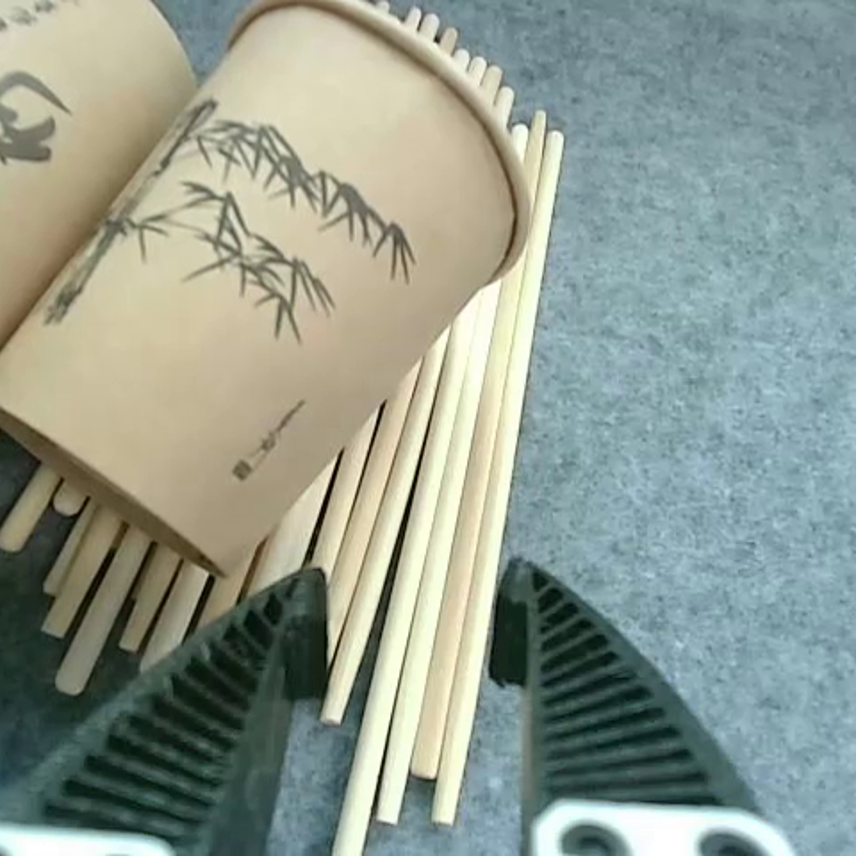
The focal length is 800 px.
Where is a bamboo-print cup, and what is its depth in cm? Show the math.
Pixel: (330, 197)
Edge pixels: (136, 178), (404, 372)
Apparent span = sqrt((404 - 136)^2 + (372 - 178)^2) = 331 px
True span: about 5.6 cm
Depth = focal length * true span / apparent span = 800 * 5.6 / 331 = 13.5 cm
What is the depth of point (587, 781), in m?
0.084
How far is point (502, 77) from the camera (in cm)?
23.8
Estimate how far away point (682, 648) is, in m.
0.178
